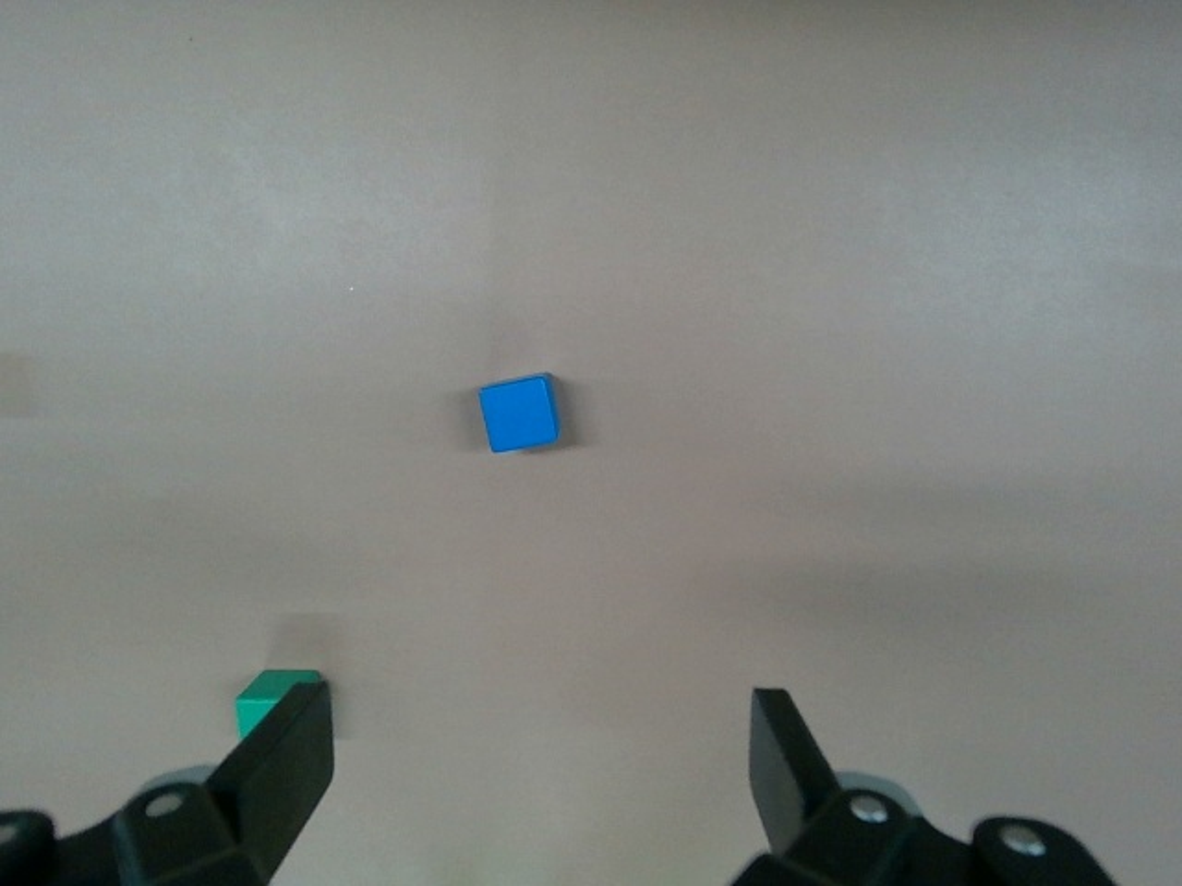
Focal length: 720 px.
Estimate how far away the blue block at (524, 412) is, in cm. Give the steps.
Actual size ≈ 5.4 cm
Edges: (484, 419), (557, 407)
Apparent size = √((557 - 484)² + (419 - 407)²) = 74 px
Distance = focal length · actual size / apparent size = 720 · 5.4 / 74 = 52.5 cm
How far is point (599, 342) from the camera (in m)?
0.56
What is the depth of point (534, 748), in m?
0.62
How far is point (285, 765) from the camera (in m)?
0.13
